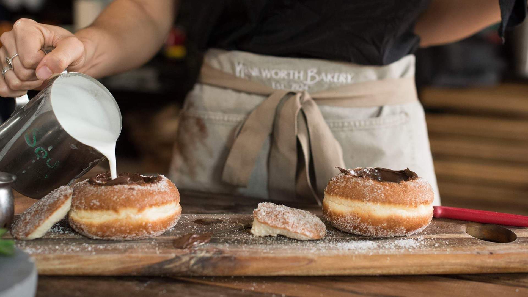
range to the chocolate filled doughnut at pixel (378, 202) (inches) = 26
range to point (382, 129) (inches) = 32
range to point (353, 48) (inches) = 32
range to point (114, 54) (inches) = 33
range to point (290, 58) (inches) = 33
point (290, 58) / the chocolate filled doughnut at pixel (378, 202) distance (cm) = 25
